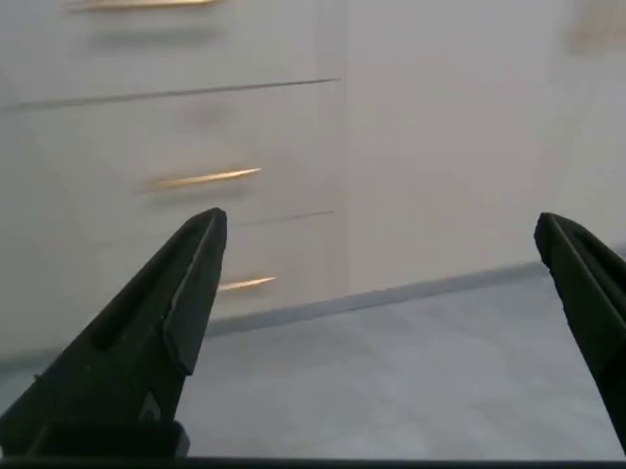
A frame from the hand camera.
What's the camera depth reading for the point at column 564, row 151?
Options: 0.19 meters | 0.79 meters | 0.39 meters
=> 0.79 meters
Would you say the point at column 603, row 223 lies more than 0.44 meters from where the camera is?
Options: No | Yes
=> Yes
How far into the scene is the point at column 299, row 189, counting from the camera?
Options: 0.38 meters | 0.73 meters
=> 0.73 meters
how far away is the point at column 277, row 258 from the camera in this shot
Options: 1.24 meters | 0.83 meters | 0.56 meters | 1.85 meters
=> 0.83 meters
Identify the one closer to the camera: the point at column 38, row 104 or the point at column 72, row 404.
Options: the point at column 72, row 404 | the point at column 38, row 104
=> the point at column 72, row 404
At what distance from the camera does the point at column 342, row 334 appear?
Options: 0.43 meters | 0.21 meters | 0.89 meters
=> 0.89 meters
how far apart the point at column 299, row 189 and the point at column 342, row 334
Options: 0.23 meters | 0.34 meters
=> 0.34 meters
